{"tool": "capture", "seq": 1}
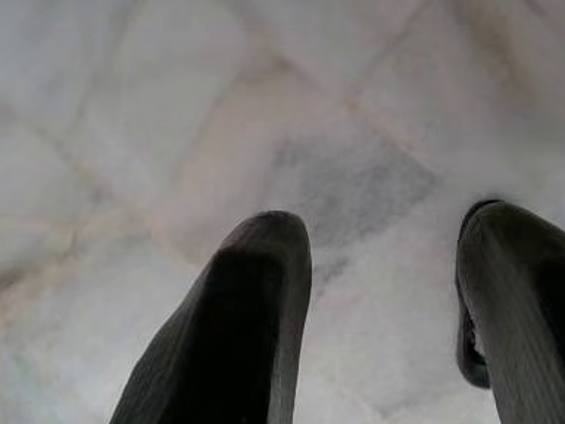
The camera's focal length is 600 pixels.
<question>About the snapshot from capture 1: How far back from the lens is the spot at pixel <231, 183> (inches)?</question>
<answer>approximately 28.5 inches</answer>
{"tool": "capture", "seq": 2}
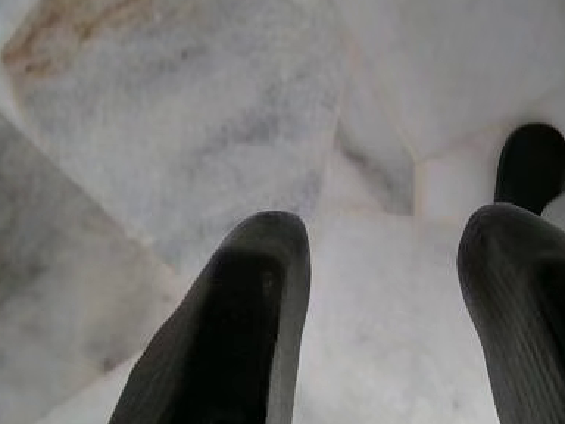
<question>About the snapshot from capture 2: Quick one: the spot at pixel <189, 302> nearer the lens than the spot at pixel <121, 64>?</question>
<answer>yes</answer>
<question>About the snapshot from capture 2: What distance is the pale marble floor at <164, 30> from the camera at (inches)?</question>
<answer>approximately 27.4 inches</answer>
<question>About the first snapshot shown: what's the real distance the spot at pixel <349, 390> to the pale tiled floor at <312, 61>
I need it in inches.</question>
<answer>approximately 15.1 inches</answer>
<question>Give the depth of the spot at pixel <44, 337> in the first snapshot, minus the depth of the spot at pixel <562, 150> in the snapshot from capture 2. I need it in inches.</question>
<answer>7.9 inches</answer>
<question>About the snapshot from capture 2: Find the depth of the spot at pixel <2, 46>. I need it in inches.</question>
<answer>approximately 29.1 inches</answer>
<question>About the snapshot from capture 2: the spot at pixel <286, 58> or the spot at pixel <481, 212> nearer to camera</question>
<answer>the spot at pixel <481, 212></answer>
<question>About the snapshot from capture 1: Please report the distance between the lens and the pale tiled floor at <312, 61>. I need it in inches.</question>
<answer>approximately 27.2 inches</answer>
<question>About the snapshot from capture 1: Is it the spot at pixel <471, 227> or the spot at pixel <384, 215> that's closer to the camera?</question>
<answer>the spot at pixel <471, 227></answer>
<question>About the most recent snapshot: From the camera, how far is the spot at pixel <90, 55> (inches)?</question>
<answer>approximately 28.2 inches</answer>
